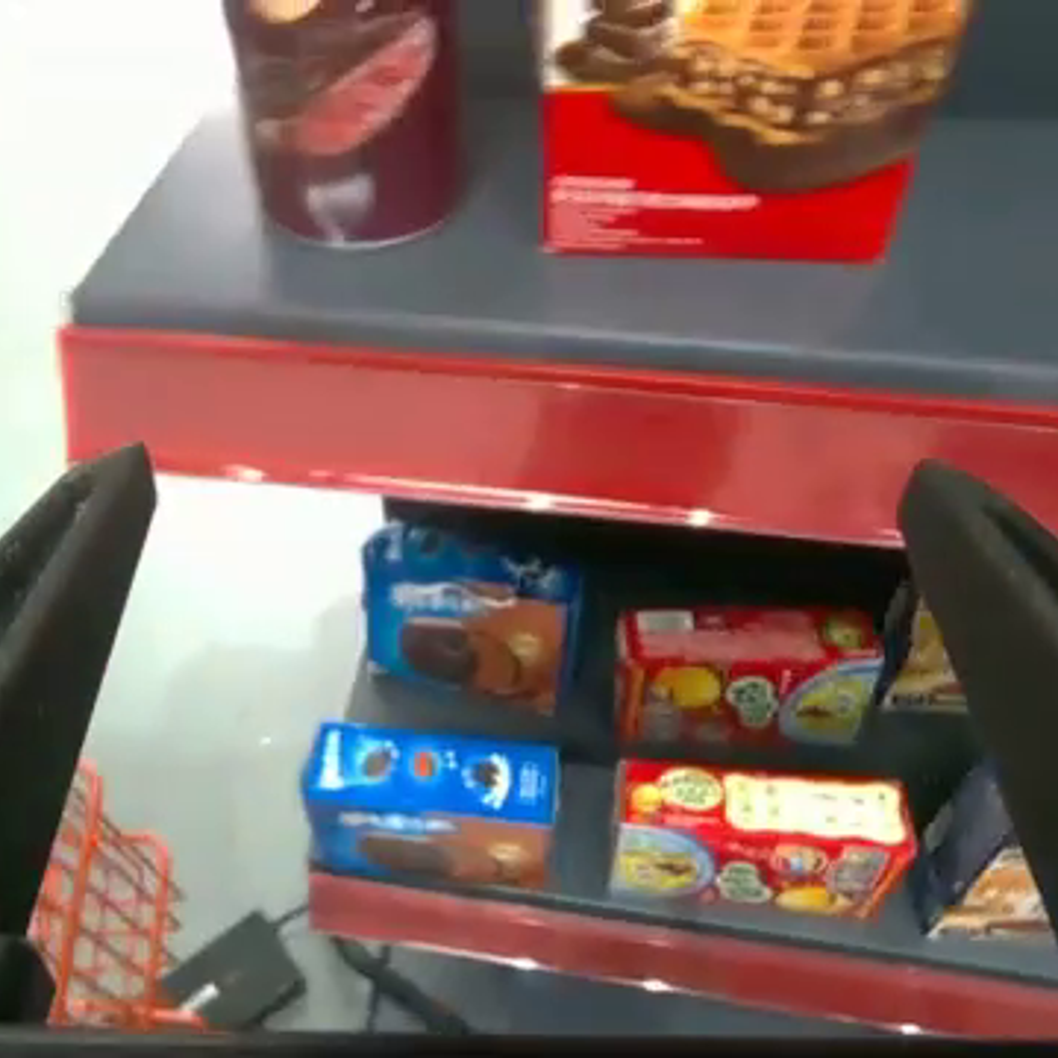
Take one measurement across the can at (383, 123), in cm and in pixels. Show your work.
Actual size ≈ 5.8 cm
Edges: (248, 123), (459, 123)
Apparent size = 459 - 248 = 211 px
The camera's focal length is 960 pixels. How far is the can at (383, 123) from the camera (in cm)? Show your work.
Depth = focal length × actual size / apparent size = 960 × 5.8 / 211 = 26.4 cm
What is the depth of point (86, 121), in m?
2.356
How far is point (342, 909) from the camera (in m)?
0.580
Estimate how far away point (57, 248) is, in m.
2.015
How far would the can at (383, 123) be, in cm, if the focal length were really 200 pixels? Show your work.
Depth = focal length × actual size / apparent size = 200 × 5.8 / 211 = 5.5 cm
